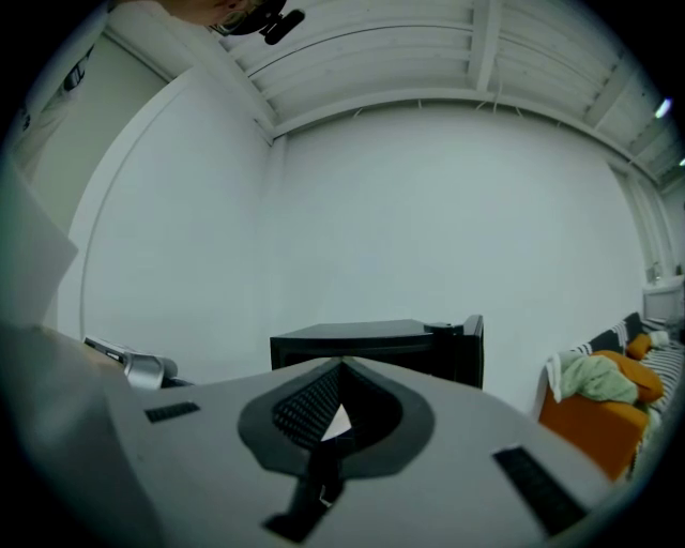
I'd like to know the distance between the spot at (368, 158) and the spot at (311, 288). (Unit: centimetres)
89.1
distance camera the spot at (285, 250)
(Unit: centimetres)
93.3
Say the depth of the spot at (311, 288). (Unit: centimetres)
86.2
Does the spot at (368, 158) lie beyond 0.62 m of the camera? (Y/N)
Y
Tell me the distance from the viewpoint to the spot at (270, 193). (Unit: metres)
1.009
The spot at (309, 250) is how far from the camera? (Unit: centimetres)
89.7
